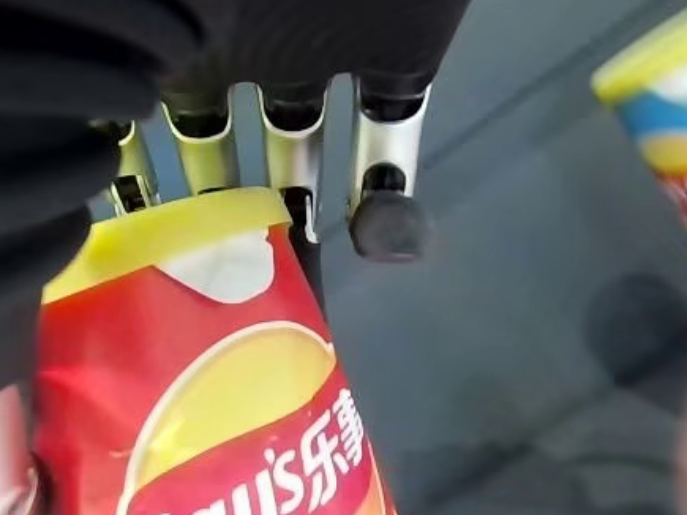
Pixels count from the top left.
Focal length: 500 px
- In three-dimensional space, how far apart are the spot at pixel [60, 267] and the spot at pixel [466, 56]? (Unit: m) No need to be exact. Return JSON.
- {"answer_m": 0.32}
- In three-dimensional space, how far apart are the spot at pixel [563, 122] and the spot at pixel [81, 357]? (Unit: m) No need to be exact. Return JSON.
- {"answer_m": 0.33}
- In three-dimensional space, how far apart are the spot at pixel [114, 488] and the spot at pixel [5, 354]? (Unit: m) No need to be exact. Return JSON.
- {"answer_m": 0.03}
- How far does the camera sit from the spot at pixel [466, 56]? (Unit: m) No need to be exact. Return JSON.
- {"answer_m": 0.33}
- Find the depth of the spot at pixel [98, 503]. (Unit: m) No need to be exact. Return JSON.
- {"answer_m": 0.08}
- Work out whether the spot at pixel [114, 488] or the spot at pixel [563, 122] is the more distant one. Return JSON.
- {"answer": "spot at pixel [563, 122]"}
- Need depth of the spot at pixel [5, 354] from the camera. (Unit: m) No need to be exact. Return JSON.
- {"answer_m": 0.06}
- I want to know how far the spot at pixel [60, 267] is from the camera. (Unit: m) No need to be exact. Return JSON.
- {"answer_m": 0.06}
